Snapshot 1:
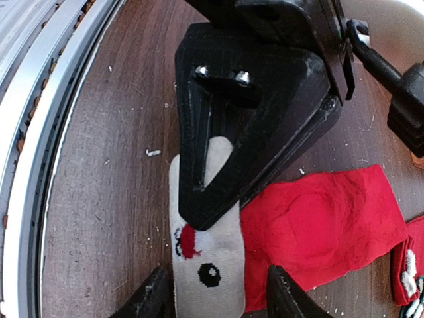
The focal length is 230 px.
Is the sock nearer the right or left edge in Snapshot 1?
right
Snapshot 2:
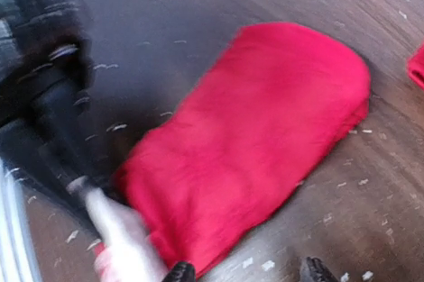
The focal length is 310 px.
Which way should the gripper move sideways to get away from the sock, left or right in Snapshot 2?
left
